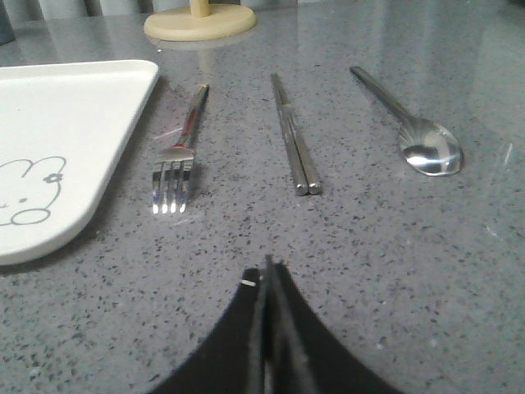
**Question:** State the distance between the gripper fingertips and the fork at column 179, row 155. In cm, please. Reply in plain English.
**Answer:** The gap is 14.7 centimeters.

**Question:** Relative to the gripper's current aim, how far over and up or down is the spoon at column 414, row 122? In cm, please. Reply in plain English.
**Answer:** Move 10.5 centimeters to the right and 1.3 centimeters up.

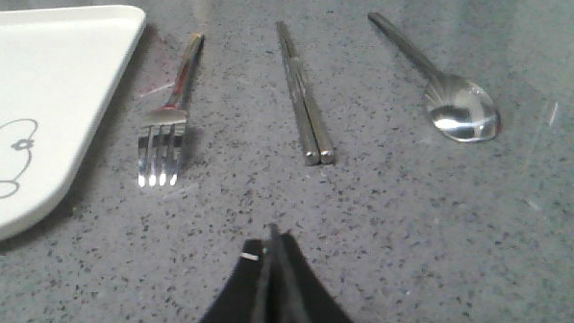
**Question:** State the distance between the gripper fingertips and the silver four-tined fork at column 169, row 113. In cm, please. Reply in plain English.
**Answer:** The gap is 14.9 centimeters.

**Question:** Relative to the gripper's current aim, how far over and up or down is the shiny spoon at column 439, row 88? In cm, please. Reply in plain English.
**Answer:** Move 9.9 centimeters to the right and 0.3 centimeters up.

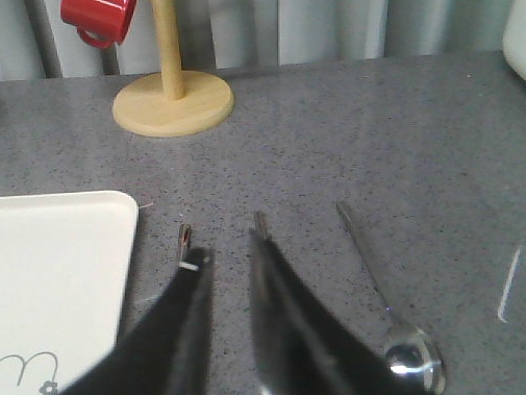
**Question:** State the distance between the gripper fingertips and the spoon at column 366, row 254. In cm, please. Reply in plain English.
**Answer:** The gap is 32.0 centimeters.

